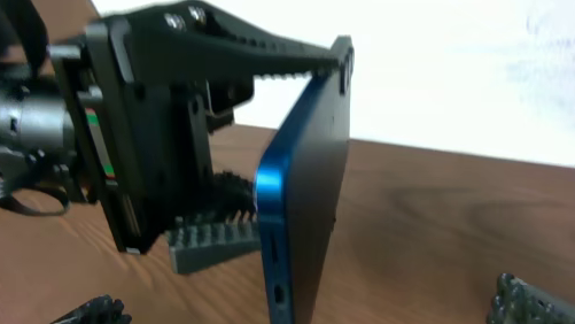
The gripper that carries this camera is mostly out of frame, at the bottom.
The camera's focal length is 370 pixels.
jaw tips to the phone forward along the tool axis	0.02m
